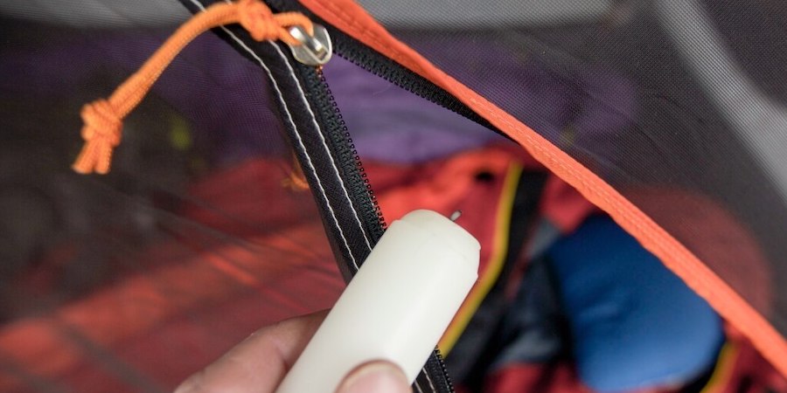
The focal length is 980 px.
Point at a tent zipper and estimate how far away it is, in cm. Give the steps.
Pixel: (344, 149)
Endpoints: (307, 65), (380, 235)
Span in the image = √((380 - 307)² + (235 - 65)²) = 185 px
True span ≈ 4.8 cm
Distance from the camera = focal length · true span / span in the image = 980 · 4.8 / 185 = 25.4 cm
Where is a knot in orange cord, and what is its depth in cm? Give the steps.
Pixel: (98, 136)
Endpoints: (92, 171), (105, 99)
Span in the image = √((105 - 92)² + (171 - 99)²) = 73 px
True span ≈ 1.7 cm
Distance from the camera = focal length · true span / span in the image = 980 · 1.7 / 73 = 22.8 cm
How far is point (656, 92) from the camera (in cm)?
25.8
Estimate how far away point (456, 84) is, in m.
0.255
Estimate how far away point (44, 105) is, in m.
0.302
